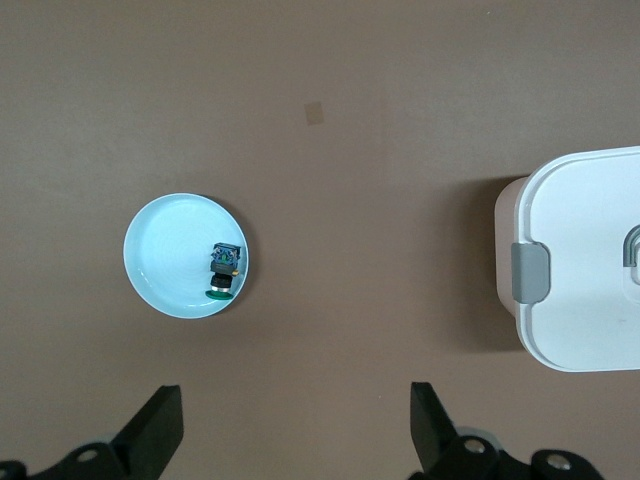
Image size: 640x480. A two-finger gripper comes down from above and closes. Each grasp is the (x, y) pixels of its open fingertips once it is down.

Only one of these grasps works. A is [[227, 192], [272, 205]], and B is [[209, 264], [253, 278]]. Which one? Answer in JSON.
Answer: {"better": "B", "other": "misses"}

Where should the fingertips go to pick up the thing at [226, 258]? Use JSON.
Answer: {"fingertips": [[207, 262], [250, 287]]}

